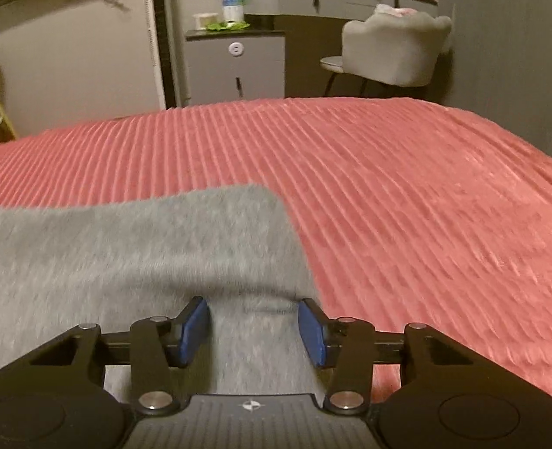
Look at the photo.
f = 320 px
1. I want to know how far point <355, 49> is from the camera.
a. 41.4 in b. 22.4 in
a.
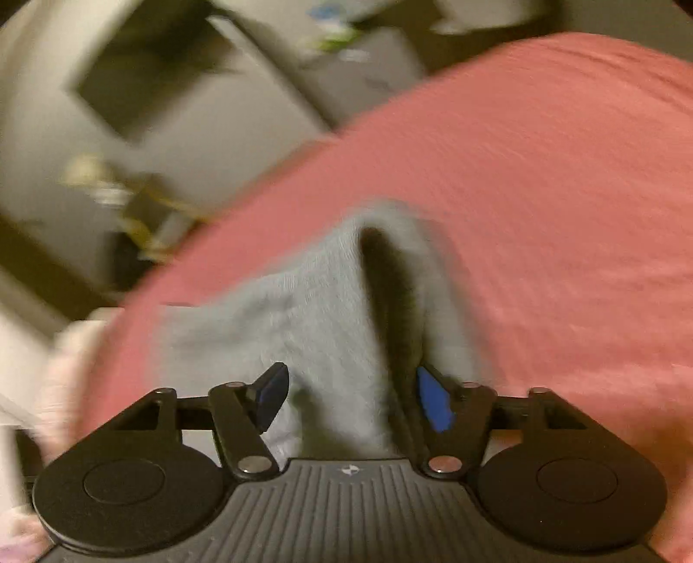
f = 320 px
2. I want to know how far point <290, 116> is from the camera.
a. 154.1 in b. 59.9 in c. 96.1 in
b.
